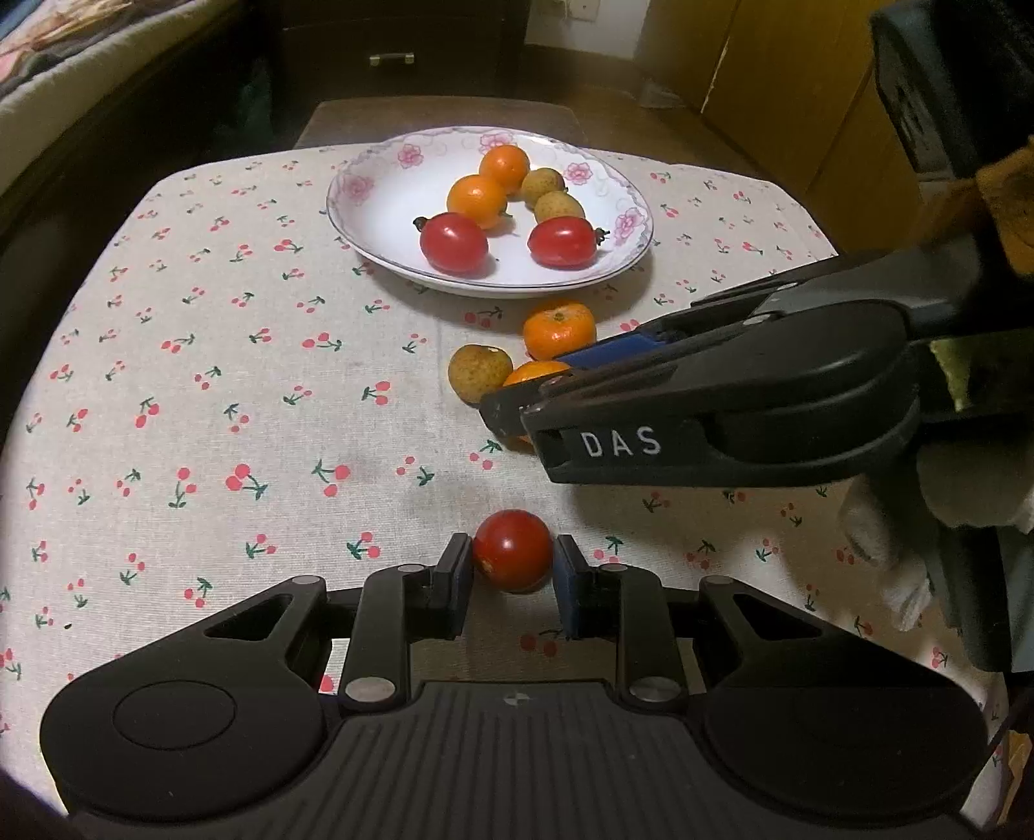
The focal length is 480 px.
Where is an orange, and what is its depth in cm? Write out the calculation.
Position in the image: (561, 327)
Opposite edges: (524, 340), (592, 315)
Apparent span = √((592 − 524)² + (340 − 315)²) = 72 px
Actual span ≈ 3.3 cm
Depth = focal length × actual span / apparent span = 480 × 3.3 / 72 = 22.0 cm
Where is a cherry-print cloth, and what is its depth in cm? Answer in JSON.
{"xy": [238, 412], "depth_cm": 18.7}
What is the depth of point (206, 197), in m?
0.269
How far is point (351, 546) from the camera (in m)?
0.168
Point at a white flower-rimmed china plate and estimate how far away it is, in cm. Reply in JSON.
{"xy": [400, 179], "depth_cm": 27.4}
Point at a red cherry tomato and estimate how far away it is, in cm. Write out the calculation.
Position in the image: (511, 541)
Opposite edges: (512, 509), (512, 591)
Apparent span = 591 − 509 = 82 px
Actual span ≈ 2.6 cm
Depth = focal length × actual span / apparent span = 480 × 2.6 / 82 = 15.2 cm
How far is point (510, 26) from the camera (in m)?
0.730
